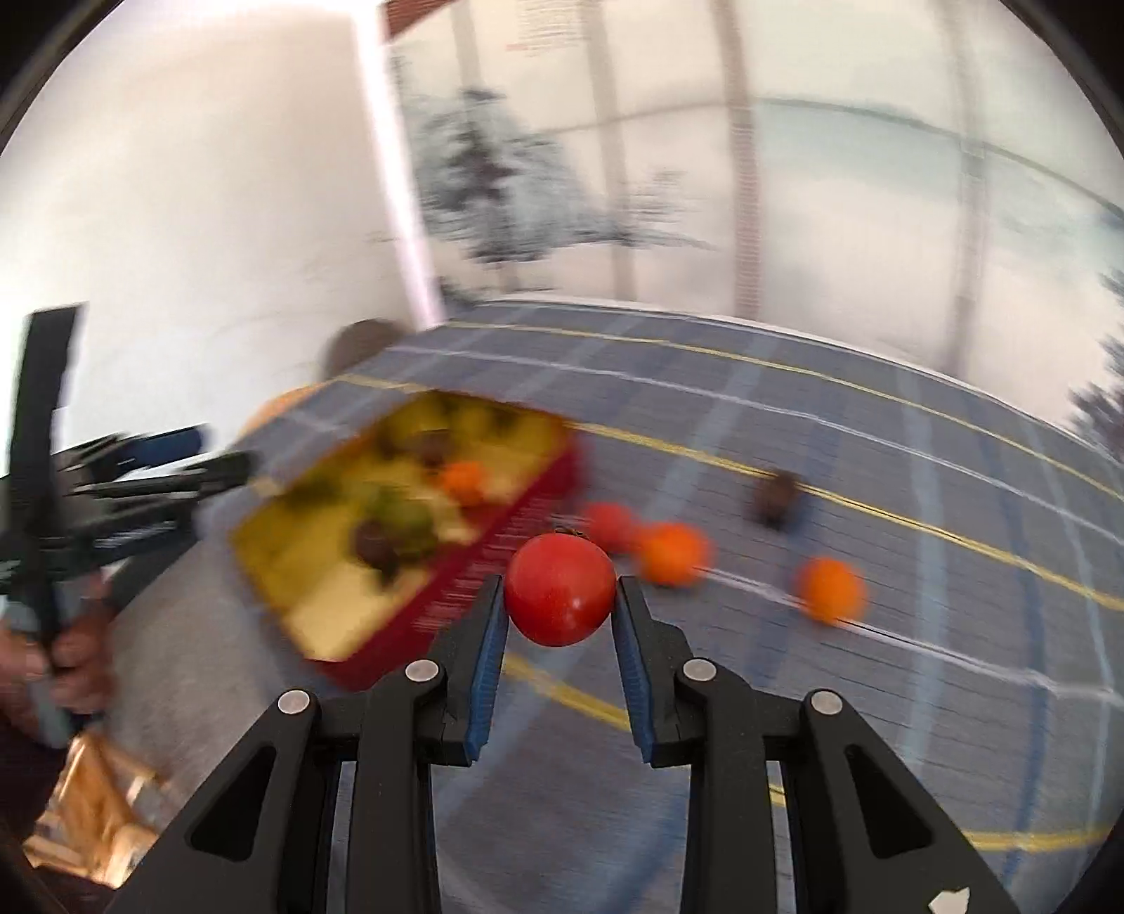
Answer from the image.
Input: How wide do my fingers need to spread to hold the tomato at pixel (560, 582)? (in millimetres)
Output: Roughly 29 millimetres.
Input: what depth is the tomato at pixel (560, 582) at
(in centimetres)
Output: Roughly 10.8 centimetres.
